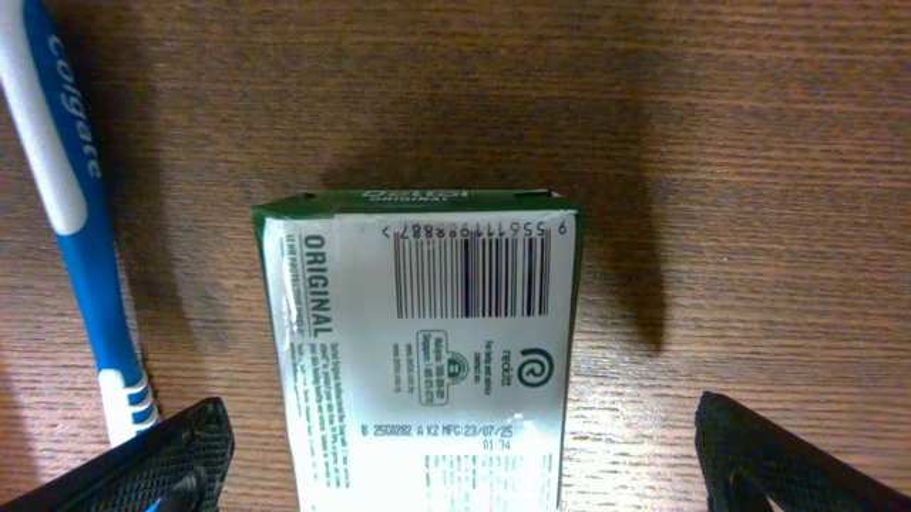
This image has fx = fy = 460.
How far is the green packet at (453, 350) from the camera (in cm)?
8.2
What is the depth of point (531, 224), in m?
0.076
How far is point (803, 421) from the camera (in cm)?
11.7
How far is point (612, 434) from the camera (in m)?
0.118
